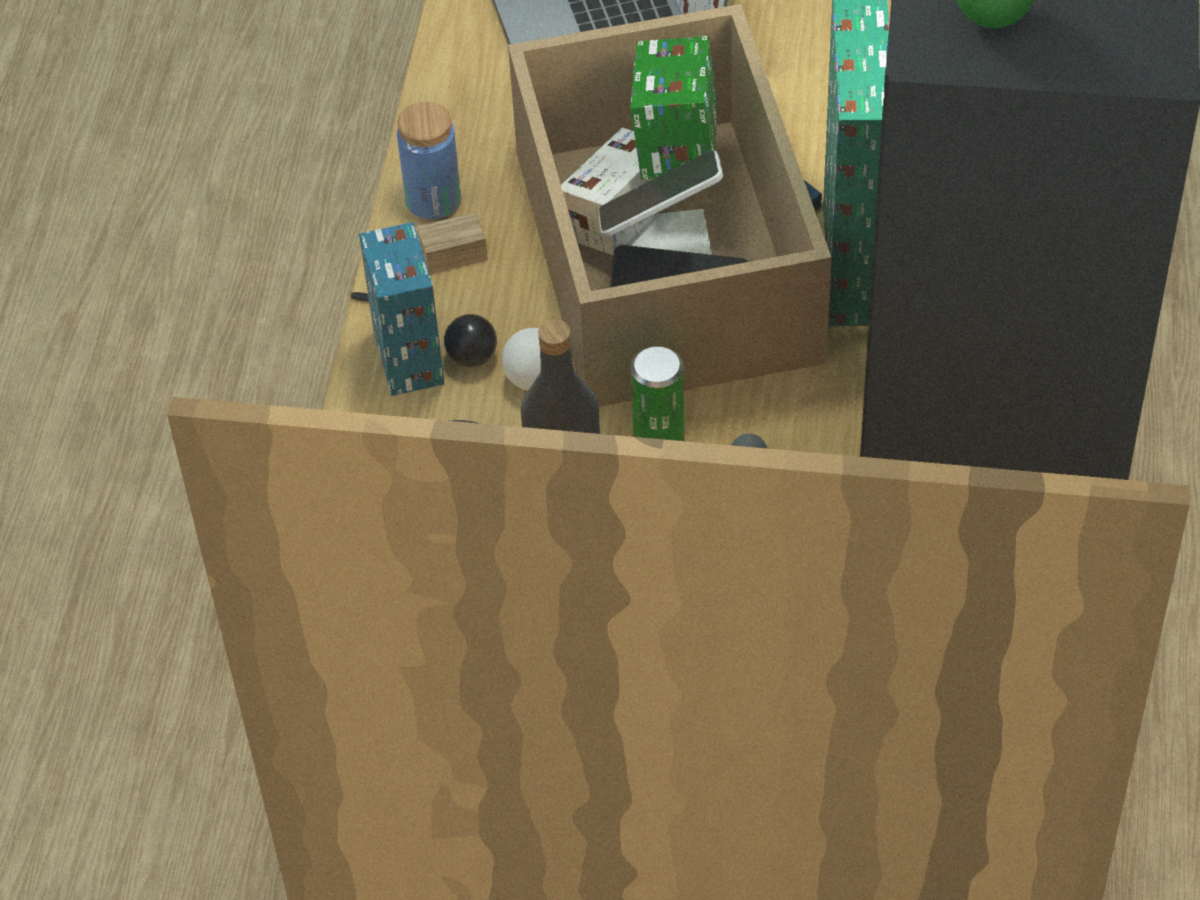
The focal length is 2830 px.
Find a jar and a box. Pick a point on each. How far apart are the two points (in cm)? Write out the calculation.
Jar: at (428, 160), depth ≈ 306.5 cm
Box: at (672, 103), depth ≈ 295.7 cm
Difference in the image plane ≈ 26.6 cm
Depth difference = 306.5 − 295.7 = 10.8 cm
Total distance = √(difference in the image plane² + depth difference²) = √(26.6² + 10.8²) = 28.7 cm
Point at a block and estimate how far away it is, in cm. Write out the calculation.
Location: (452, 243)
Opposite edges: (447, 219), (459, 266)
Span in the image = √((459 − 447)² + (266 − 219)²) = 49 px
Physical span ≈ 5.4 cm
Distance from the camera = focal length × physical span ÷ span in the image = 2830 × 5.4 ÷ 49 = 311.9 cm
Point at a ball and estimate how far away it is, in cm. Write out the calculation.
Location: (470, 340)
Opposite edges: (444, 340), (496, 340)
Span in the image = 496 − 444 = 52 px
Physical span ≈ 5.5 cm
Distance from the camera = focal length × physical span ÷ span in the image = 2830 × 5.5 ÷ 52 = 299.3 cm
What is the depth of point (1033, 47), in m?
2.371
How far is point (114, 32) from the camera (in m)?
4.414
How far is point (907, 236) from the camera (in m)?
2.499
